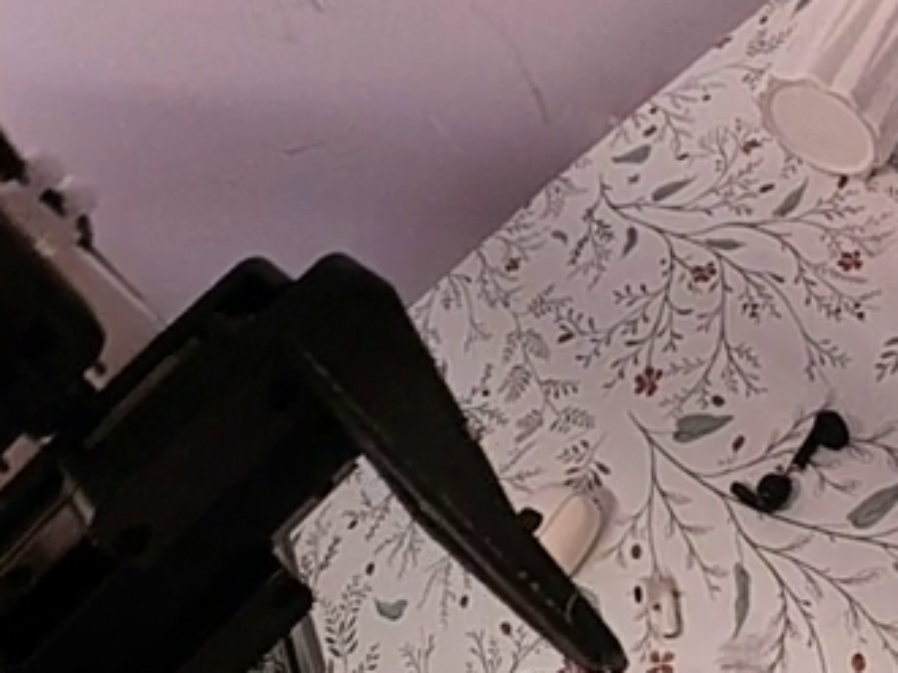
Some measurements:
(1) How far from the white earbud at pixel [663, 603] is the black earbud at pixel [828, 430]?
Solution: 10.8 cm
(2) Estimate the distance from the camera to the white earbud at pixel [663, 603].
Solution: 41.1 cm
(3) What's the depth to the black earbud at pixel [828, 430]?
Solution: 40.1 cm
